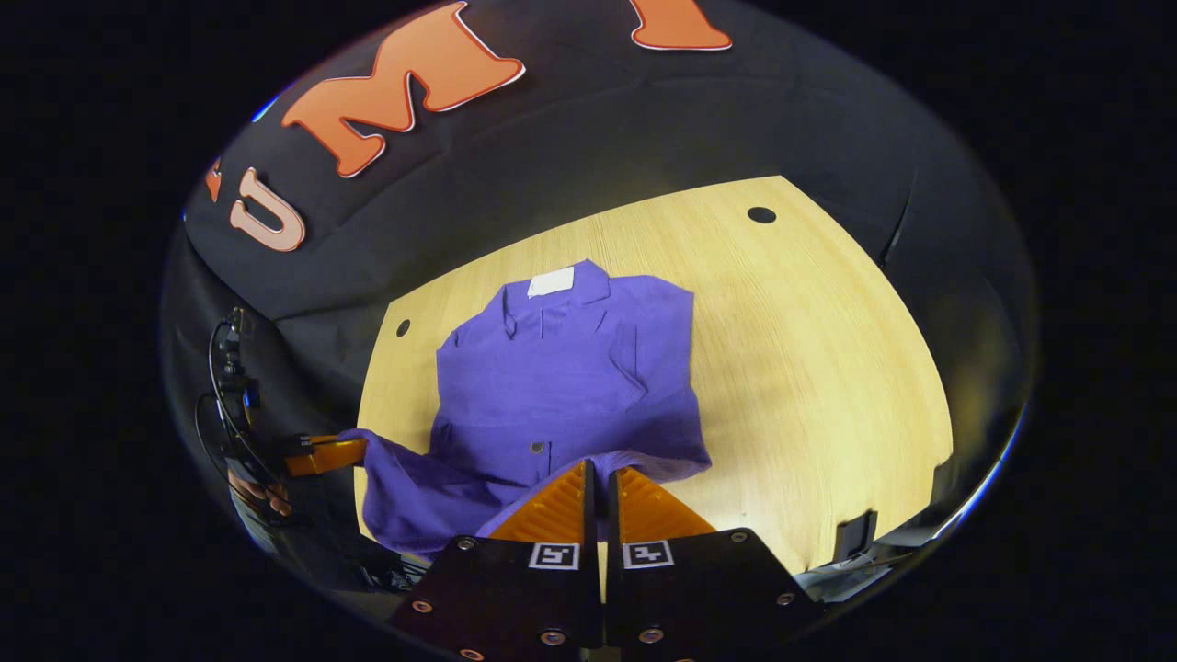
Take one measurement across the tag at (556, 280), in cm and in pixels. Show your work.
Real span ≈ 8.4 cm
Opposite edges: (528, 289), (573, 276)
Span in the image = √((573 − 528)² + (289 − 276)²) = 47 px
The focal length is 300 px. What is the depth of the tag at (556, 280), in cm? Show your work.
Distance from the camera = focal length × real span / span in the image = 300 × 8.4 / 47 = 53.6 cm
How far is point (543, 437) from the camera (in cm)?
35.2
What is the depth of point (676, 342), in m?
0.373
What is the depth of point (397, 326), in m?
0.659
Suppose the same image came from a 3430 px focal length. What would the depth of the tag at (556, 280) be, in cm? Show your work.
Distance from the camera = focal length × real span / span in the image = 3430 × 8.4 / 47 = 613.0 cm
